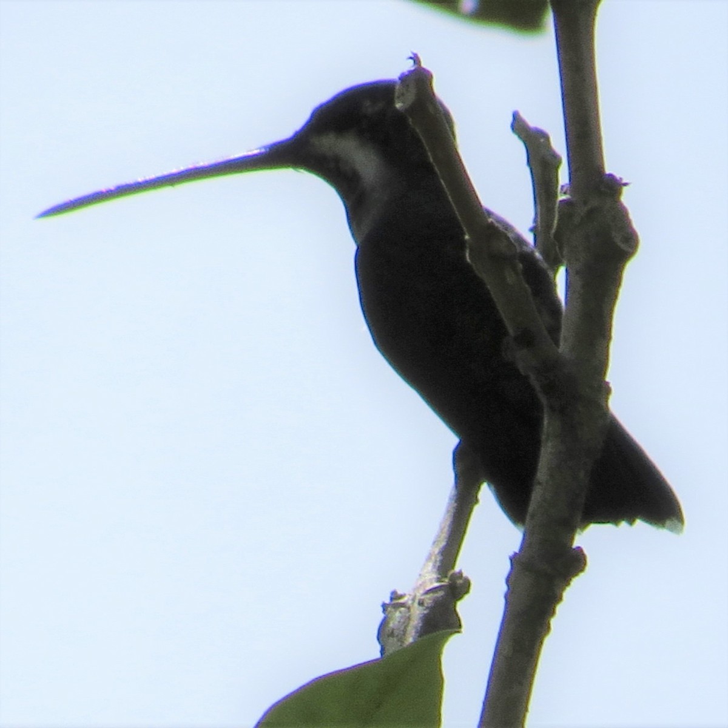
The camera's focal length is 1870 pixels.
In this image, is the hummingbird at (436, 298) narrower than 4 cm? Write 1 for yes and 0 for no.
1
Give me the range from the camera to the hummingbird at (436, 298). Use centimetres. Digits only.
24.3
